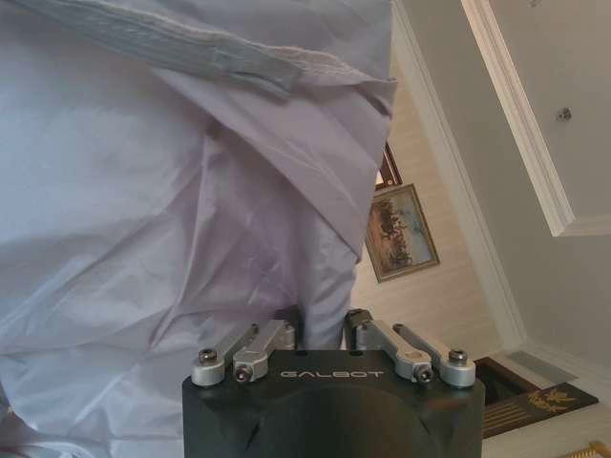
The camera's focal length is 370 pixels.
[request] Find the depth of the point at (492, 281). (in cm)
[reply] 353.9 cm
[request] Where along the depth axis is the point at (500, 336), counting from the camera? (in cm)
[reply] 350.5 cm
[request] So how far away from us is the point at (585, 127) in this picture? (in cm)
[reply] 215.0 cm
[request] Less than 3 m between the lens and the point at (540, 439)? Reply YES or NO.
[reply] YES
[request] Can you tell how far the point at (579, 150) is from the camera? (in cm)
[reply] 225.0 cm
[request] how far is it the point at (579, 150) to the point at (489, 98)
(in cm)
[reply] 77.9 cm
